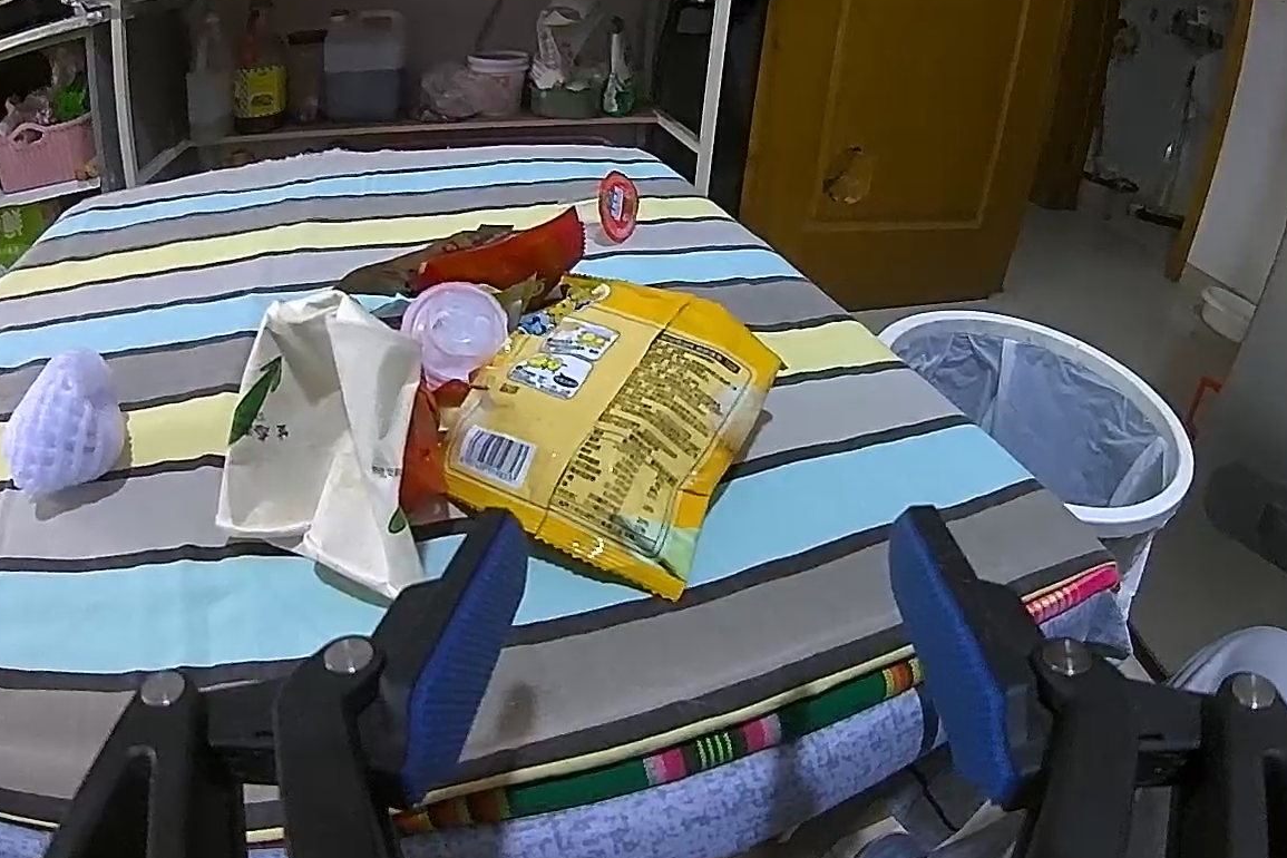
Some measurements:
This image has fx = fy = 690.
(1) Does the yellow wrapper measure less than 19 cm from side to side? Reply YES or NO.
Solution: YES.
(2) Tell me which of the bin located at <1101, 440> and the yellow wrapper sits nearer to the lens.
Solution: The yellow wrapper.
